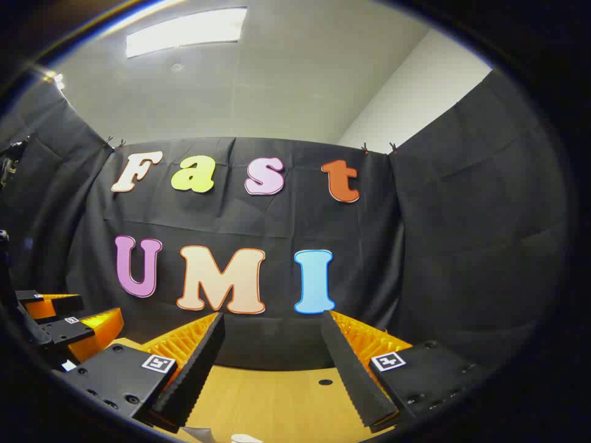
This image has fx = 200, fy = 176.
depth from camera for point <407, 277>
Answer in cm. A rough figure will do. Approximately 85 cm
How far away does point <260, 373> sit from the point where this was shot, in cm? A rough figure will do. Approximately 59 cm
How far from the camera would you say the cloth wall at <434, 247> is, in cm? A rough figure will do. Approximately 74 cm
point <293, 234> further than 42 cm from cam Yes
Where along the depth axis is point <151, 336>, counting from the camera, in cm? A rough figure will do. Approximately 56 cm
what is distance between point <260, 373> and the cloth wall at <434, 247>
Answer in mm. Approximately 998 mm
